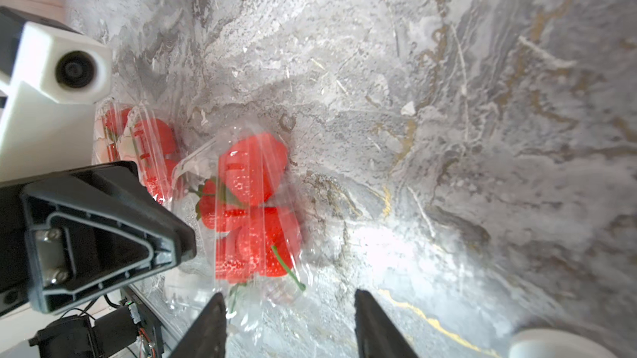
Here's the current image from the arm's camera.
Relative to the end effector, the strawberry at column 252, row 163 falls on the left.
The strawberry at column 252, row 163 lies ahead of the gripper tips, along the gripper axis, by 0.08 metres.
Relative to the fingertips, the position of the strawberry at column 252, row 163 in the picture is higher.
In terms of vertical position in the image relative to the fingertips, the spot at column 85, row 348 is further down.
